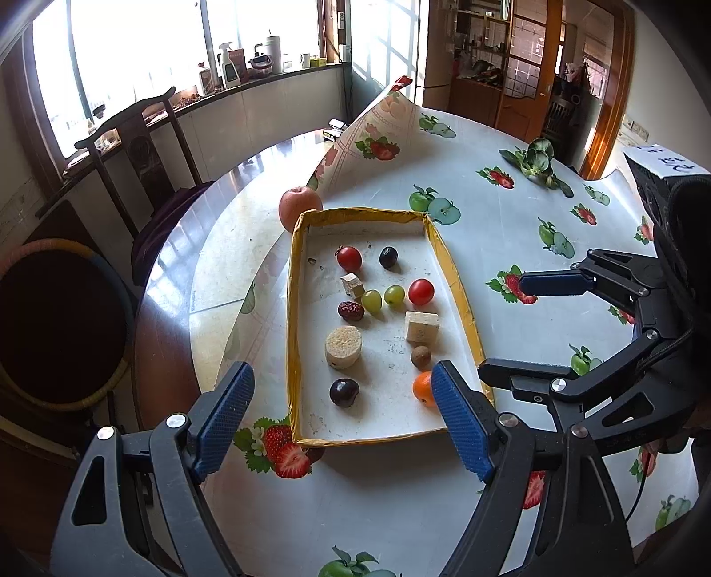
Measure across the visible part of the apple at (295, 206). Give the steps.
Actual size ≈ 6.6 cm
Endpoints: (280, 219), (315, 191)
Size in pixels = sqrt((315 - 280)^2 + (219 - 191)^2) = 45 px
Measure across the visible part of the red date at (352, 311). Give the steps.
Actual size ≈ 3.0 cm
Endpoints: (337, 311), (364, 311)
Size in pixels = 364 - 337 = 27 px
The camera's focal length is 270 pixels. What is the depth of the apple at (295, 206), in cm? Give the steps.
Distance = focal length * actual size / size in pixels = 270 * 6.6 / 45 = 39.6 cm
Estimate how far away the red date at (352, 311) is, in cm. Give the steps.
Distance = focal length * actual size / size in pixels = 270 * 3.0 / 27 = 30.0 cm
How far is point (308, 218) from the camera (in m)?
0.368
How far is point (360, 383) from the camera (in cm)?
26.7
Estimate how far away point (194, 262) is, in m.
0.434
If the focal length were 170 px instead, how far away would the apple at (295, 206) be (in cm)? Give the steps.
Distance = focal length * actual size / size in pixels = 170 * 6.6 / 45 = 24.9 cm
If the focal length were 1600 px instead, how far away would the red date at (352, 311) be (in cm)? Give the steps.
Distance = focal length * actual size / size in pixels = 1600 * 3.0 / 27 = 177.8 cm
